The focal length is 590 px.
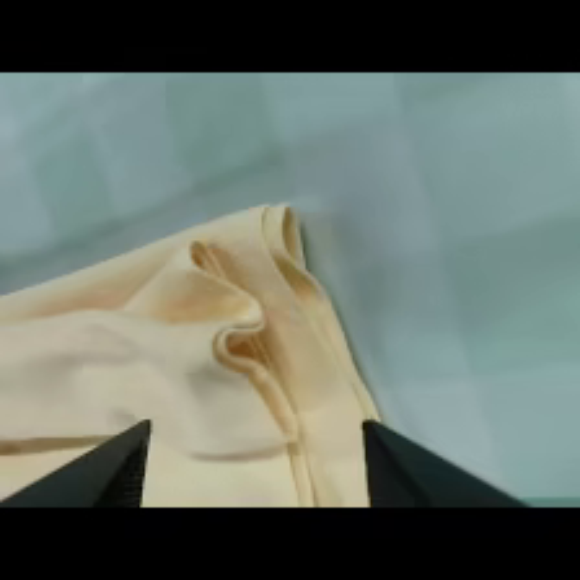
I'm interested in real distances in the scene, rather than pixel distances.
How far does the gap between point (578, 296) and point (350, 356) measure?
70 mm

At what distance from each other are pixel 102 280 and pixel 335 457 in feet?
0.370

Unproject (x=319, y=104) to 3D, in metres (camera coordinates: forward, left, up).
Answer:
(0.181, -0.021, 0.066)

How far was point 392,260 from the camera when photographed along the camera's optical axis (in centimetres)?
18.1

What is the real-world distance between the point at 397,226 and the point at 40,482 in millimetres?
121

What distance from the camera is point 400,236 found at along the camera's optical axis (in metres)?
0.178

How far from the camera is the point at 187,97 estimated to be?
204mm

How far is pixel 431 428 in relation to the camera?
7.41 inches

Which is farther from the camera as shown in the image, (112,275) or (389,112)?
(112,275)

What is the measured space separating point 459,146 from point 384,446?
87 millimetres

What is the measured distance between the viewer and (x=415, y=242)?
0.577ft

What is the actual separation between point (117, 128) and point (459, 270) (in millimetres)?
135

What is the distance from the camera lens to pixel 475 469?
0.184 meters

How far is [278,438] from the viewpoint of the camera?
0.676 feet

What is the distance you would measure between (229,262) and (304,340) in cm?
3.7

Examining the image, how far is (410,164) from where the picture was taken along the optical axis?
0.171m

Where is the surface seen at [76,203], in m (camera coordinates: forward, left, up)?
(0.245, 0.072, 0.049)

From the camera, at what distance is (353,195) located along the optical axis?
0.182 meters

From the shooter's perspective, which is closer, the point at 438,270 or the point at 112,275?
the point at 438,270

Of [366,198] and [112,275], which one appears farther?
[112,275]

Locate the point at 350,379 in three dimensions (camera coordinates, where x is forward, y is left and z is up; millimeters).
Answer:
(198, -33, -19)
